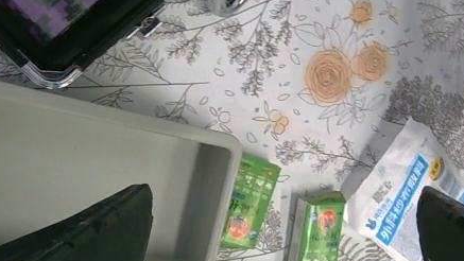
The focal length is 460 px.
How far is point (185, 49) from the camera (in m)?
0.28
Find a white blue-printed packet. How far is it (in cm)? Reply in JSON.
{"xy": [414, 167], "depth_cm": 36.3}
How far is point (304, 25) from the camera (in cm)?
31.9
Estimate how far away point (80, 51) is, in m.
0.22
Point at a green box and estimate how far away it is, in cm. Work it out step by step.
Pixel: (313, 236)
Edge pixels: (292, 232), (339, 239)
Size in pixels = sqrt((339 - 292)**2 + (239 - 232)**2) = 48 px
Physical size ~ 3.5 cm
Distance = focal length * physical size / size in pixels = 460 * 3.5 / 48 = 33.5 cm
